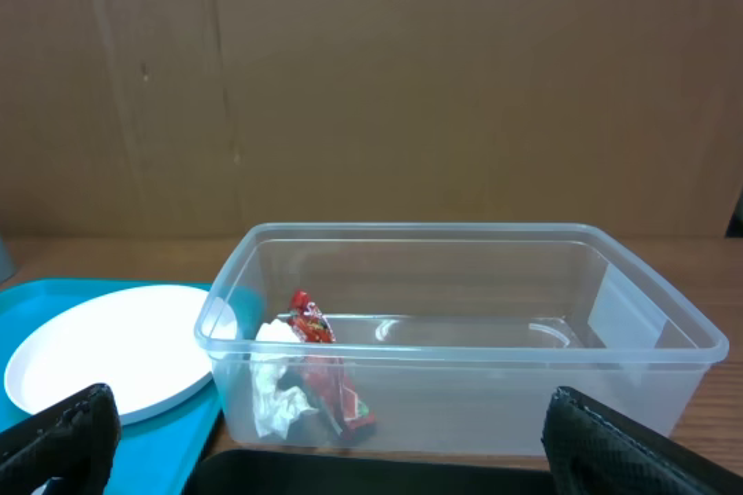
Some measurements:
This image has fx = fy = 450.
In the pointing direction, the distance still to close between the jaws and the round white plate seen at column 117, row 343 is 26.3 centimeters.
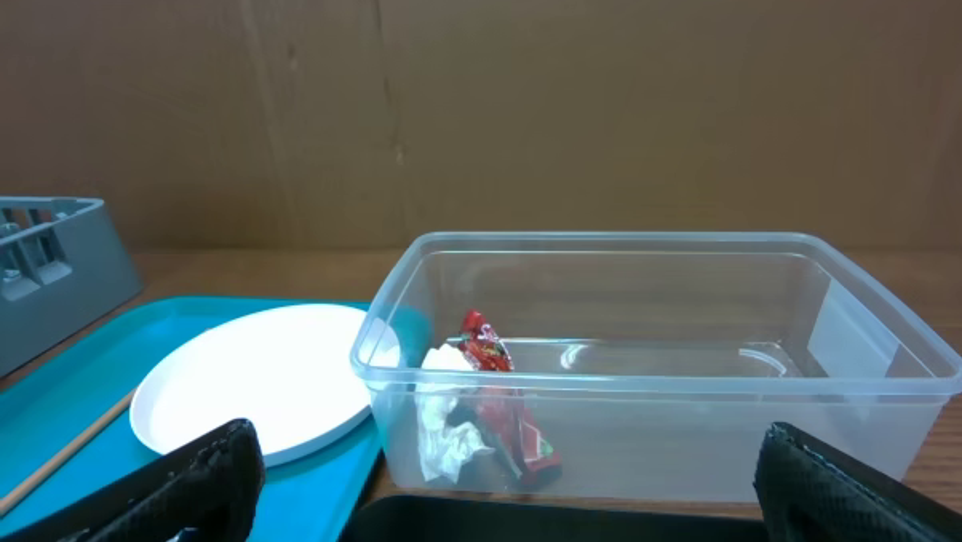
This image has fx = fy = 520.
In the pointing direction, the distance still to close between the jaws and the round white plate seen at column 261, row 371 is 26.3 centimeters.
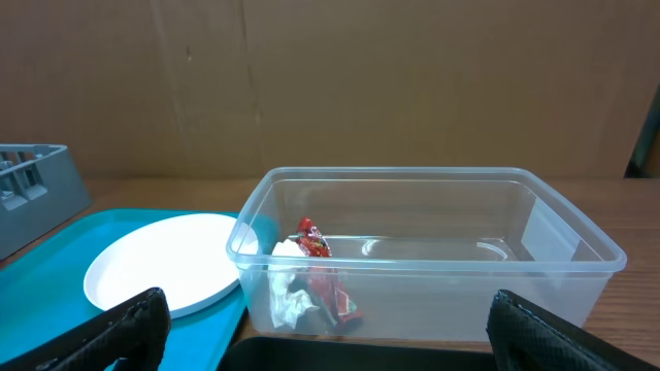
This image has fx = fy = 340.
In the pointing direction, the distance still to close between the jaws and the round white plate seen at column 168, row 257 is 26.3 centimeters.
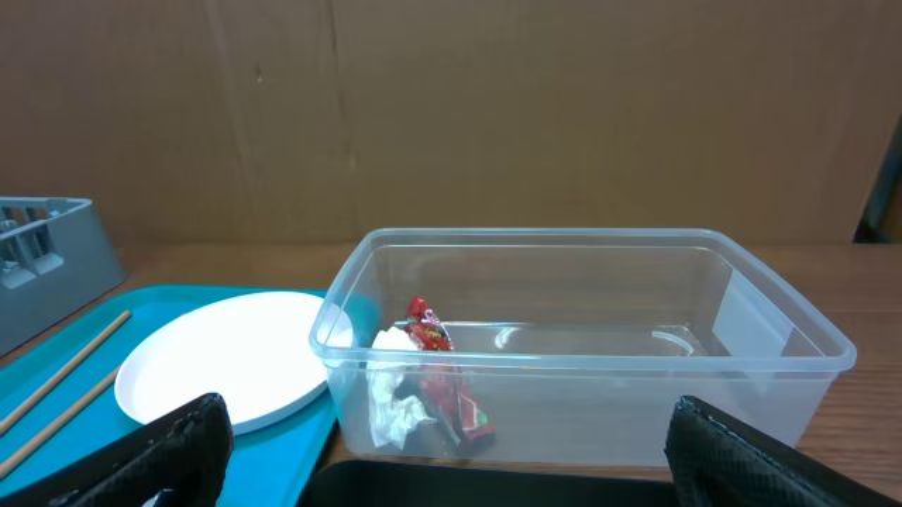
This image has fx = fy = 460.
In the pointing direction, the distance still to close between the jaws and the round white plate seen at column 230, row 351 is 26.3 centimeters.
